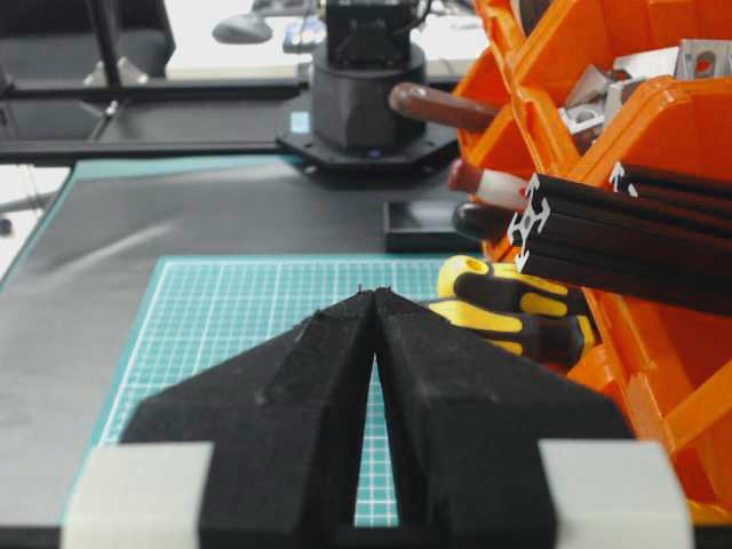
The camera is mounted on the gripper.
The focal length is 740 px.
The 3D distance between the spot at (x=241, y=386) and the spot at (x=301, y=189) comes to 58.7 centimetres.
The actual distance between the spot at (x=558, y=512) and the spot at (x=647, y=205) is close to 15.1 centimetres.
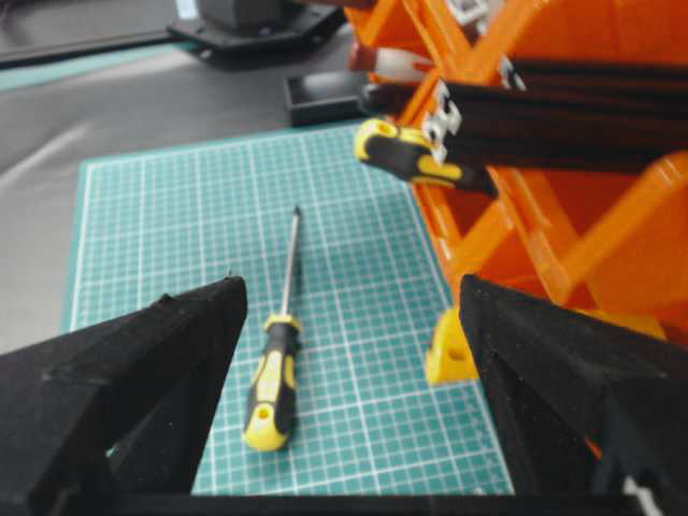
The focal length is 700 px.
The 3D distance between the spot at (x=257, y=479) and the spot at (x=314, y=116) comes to 32.9 centimetres.
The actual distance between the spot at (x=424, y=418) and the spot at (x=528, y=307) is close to 32.8 centimetres.
